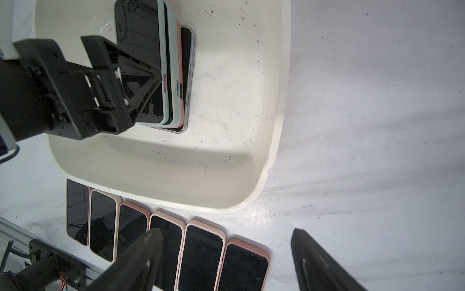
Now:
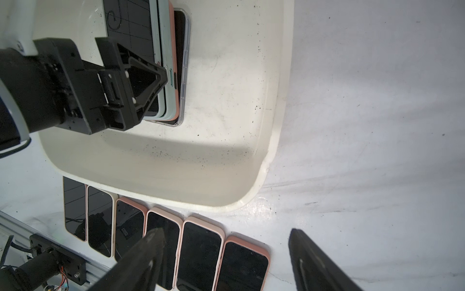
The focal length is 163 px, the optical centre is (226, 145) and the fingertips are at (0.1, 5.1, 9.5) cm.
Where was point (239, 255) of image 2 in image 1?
[240, 257]
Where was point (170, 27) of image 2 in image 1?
[177, 41]
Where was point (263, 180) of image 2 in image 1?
[264, 184]
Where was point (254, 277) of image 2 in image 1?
[254, 278]
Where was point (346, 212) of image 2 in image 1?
[341, 214]
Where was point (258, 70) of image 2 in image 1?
[258, 82]
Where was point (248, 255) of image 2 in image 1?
[249, 257]
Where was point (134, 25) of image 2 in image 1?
[140, 36]
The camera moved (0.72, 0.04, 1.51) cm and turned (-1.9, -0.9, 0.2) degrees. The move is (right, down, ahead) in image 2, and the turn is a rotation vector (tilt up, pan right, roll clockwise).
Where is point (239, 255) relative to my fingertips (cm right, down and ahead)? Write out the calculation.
In image 1: (240, 257)
Lens distortion: small
Corrected for the turn = (240, 257) rotated by (1.9, 0.9, -0.2) degrees = (243, 249)
Parallax in y = 249 - 255 = -6 px, too small to triangulate
Depth by eye ≈ 25.7 cm
Right of the camera ≈ 1.9 cm
Down from the camera ≈ 16.1 cm
Offset = (right, down, depth) - fingertips = (1.9, 16.1, 25.7) - (0.1, 5.1, 9.5) = (1.8, 11.0, 16.2) cm
If I closed now, would that point be between the fingertips? no
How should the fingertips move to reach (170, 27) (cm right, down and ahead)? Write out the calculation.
In image 1: (177, 41)
Lens distortion: small
Corrected for the turn = (177, 41) rotated by (1.9, 0.9, -0.2) degrees = (178, 34)
Parallax in x = 178 - 170 = 8 px, too small to triangulate
Depth by eye ≈ 21.6 cm
Right of the camera ≈ -7.5 cm
Down from the camera ≈ -14.7 cm
Offset = (right, down, depth) - fingertips = (-7.5, -14.7, 21.6) - (0.1, 5.1, 9.5) = (-7.6, -19.8, 12.1) cm
If I closed now, would that point be between the fingertips? no
